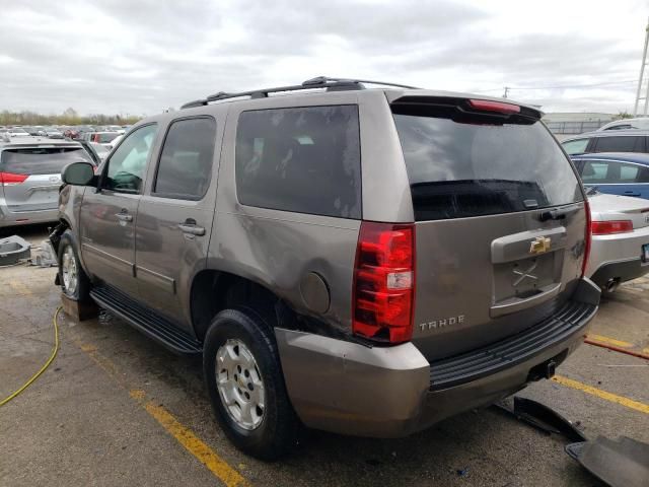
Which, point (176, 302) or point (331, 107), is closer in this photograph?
point (331, 107)

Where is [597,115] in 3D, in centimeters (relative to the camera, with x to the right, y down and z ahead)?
(2510, -1178, 4616)

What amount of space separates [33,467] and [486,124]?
3.00 metres

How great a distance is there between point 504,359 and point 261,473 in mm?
1385

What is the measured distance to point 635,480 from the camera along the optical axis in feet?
7.95

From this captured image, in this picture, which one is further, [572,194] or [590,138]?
[590,138]

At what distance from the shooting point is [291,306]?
92.4 inches

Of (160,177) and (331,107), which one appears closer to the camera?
(331,107)

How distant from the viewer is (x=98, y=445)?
289 centimetres

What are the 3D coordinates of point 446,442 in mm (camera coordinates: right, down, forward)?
(711, 1159, 2922)

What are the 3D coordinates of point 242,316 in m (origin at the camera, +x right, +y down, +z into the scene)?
(-0.43, 0.38, 2.63)

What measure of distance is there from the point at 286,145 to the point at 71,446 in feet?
6.92

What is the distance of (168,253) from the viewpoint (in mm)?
3174

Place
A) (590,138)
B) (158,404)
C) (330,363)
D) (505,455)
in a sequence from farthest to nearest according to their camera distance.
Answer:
(590,138), (158,404), (505,455), (330,363)

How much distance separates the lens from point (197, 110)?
329 cm

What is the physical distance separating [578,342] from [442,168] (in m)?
1.40

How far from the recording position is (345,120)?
2277 mm

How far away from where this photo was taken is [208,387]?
295 centimetres

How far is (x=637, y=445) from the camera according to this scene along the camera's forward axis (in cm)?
267

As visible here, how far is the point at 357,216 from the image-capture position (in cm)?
210

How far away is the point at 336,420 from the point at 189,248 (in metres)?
1.35

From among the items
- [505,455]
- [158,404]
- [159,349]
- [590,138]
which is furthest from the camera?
[590,138]

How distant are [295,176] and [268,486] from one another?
5.15ft
